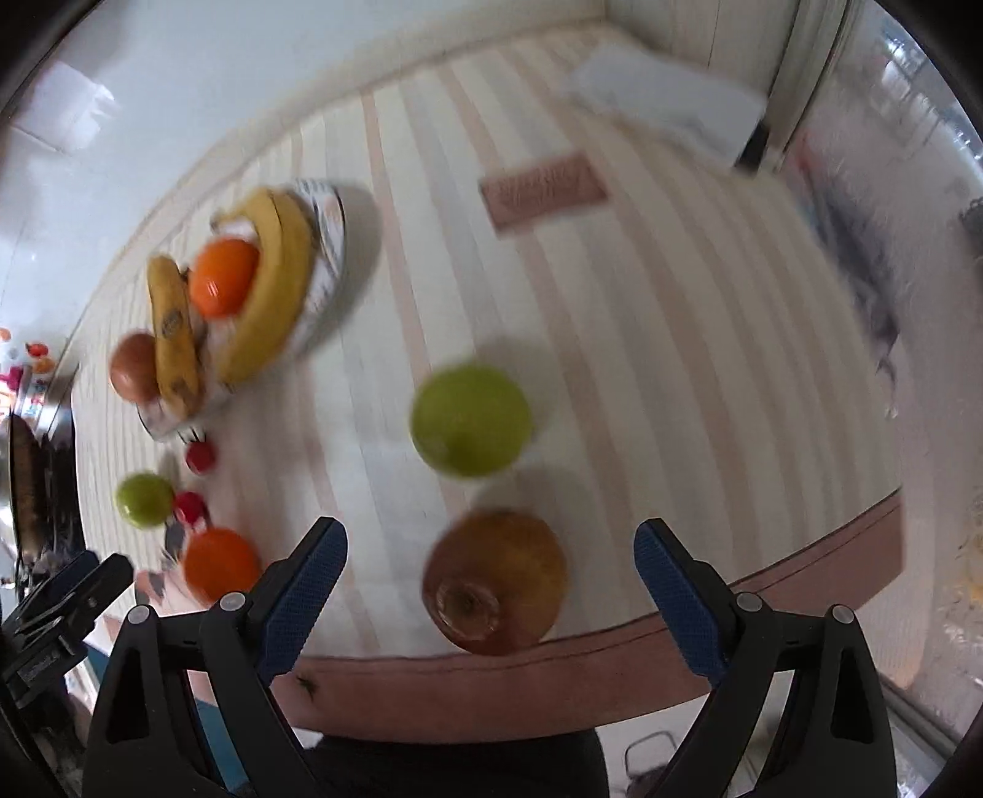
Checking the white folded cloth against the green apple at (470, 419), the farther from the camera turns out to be the white folded cloth.
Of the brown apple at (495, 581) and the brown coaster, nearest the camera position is the brown apple.
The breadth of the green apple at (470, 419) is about 5.1 centimeters.
